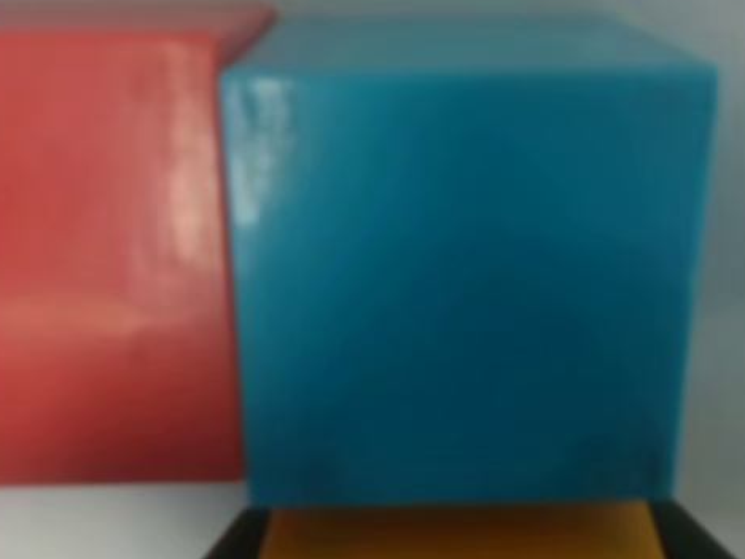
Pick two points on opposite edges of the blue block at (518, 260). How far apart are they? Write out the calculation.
Real size: about 3.9 cm
Edge pixels: (235, 264), (696, 259)
Size in pixels = sqrt((696 - 235)^2 + (264 - 259)^2) = 461 px
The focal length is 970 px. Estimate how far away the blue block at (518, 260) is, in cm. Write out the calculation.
Depth = focal length * real size / size in pixels = 970 * 3.9 / 461 = 8.2 cm
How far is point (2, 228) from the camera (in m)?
0.08
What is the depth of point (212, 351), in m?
0.09
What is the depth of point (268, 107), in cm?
7.8
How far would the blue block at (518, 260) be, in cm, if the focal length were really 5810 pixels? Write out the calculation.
Depth = focal length * real size / size in pixels = 5810 * 3.9 / 461 = 49.2 cm
